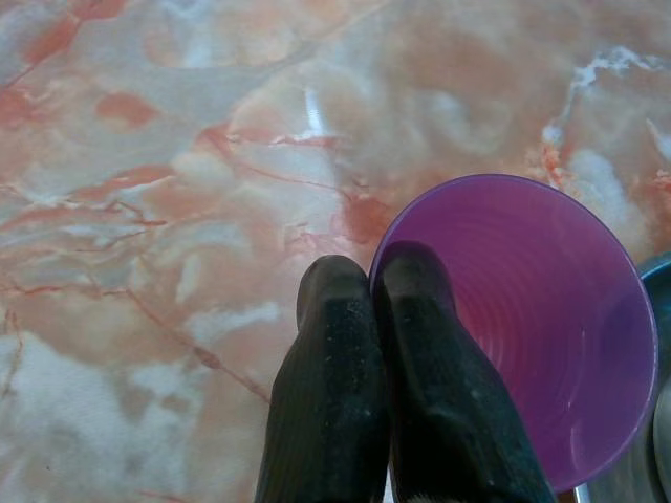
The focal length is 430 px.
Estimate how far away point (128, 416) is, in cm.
16.1
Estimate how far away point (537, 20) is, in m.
0.28
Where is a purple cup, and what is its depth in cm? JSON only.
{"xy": [553, 303], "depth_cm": 12.9}
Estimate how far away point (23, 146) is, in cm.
19.6
